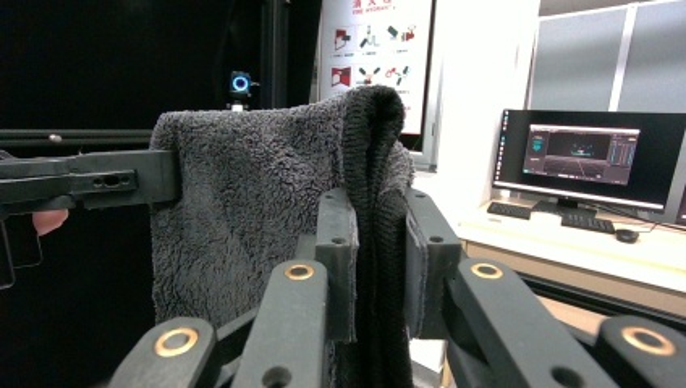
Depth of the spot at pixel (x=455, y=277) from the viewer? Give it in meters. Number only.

0.08

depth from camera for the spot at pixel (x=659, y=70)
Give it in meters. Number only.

1.36

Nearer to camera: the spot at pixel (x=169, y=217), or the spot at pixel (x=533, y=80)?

spot at pixel (x=169, y=217)

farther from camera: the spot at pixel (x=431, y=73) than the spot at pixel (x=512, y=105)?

nope

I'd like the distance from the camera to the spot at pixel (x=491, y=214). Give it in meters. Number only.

1.40

